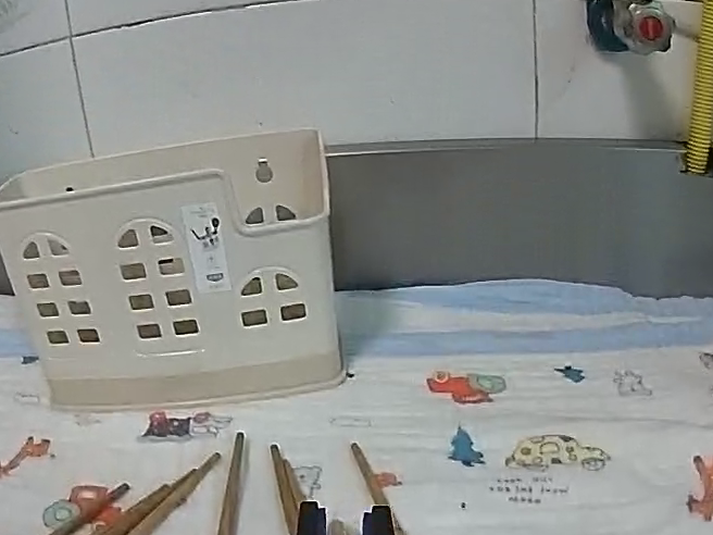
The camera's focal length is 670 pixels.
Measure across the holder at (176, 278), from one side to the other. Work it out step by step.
Actual span: about 15.4 cm
Edges: (151, 150), (181, 402)
Span in the image = sqrt((181 - 151)^2 + (402 - 150)^2) = 254 px
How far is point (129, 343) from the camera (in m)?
0.379
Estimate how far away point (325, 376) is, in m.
0.402
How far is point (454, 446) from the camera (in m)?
0.346
